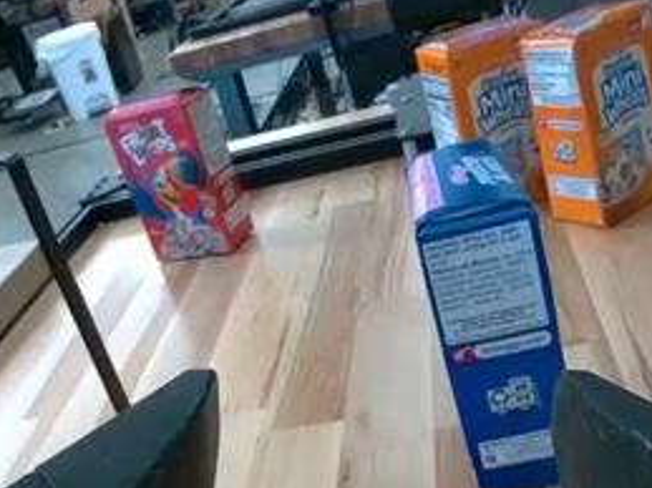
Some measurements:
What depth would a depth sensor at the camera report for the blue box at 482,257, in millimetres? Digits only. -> 280
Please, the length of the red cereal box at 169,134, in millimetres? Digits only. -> 123
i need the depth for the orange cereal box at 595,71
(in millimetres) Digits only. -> 472
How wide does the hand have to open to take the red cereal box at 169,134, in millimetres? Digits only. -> 79
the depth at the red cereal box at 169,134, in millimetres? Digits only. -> 604
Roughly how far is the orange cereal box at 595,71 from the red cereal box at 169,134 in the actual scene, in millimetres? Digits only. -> 302
